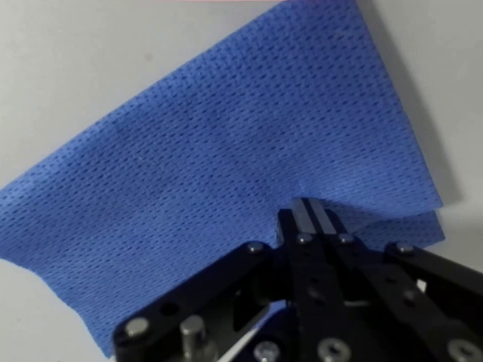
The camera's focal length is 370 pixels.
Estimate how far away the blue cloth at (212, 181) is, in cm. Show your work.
True size ≈ 18.4 cm
Edge pixels: (13, 262), (401, 105)
Apparent size = sqrt((401 - 13)^2 + (262 - 105)^2) = 419 px
Depth = focal length * true size / apparent size = 370 * 18.4 / 419 = 16.2 cm
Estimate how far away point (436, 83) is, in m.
0.16
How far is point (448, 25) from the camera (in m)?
0.15
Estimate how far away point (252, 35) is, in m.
0.14
